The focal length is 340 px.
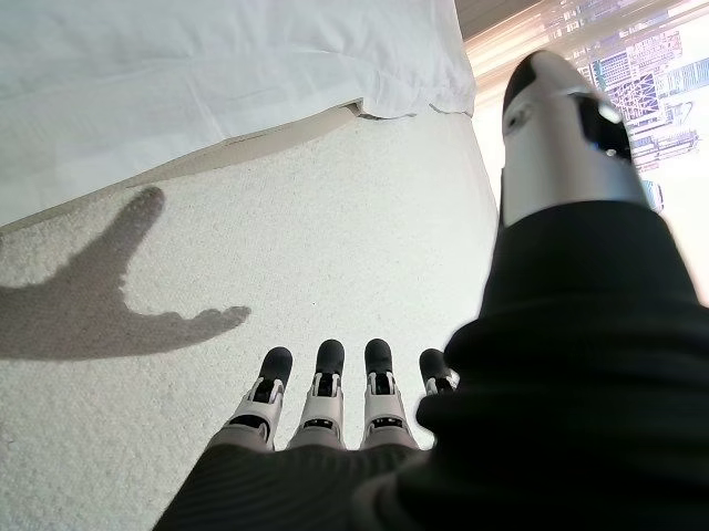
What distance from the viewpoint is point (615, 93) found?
1618mm

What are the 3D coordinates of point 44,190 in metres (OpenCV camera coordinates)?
(-0.154, -0.043, 0.168)

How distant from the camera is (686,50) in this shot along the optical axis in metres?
1.431

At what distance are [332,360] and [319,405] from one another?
0.029 m

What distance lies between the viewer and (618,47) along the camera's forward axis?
155.1 cm

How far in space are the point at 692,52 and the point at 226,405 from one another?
87.54 inches

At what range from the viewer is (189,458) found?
0.693ft

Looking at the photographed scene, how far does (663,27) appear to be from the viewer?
1.447 meters

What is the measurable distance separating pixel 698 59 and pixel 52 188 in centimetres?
224.2

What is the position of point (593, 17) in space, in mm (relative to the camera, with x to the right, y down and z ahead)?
(1120, -1216, 1561)

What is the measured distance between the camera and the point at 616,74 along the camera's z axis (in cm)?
158.9

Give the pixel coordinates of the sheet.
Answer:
(366,100)

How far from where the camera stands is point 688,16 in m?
1.390

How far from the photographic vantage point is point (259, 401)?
0.421ft

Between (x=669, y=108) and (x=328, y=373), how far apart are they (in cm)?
215.5
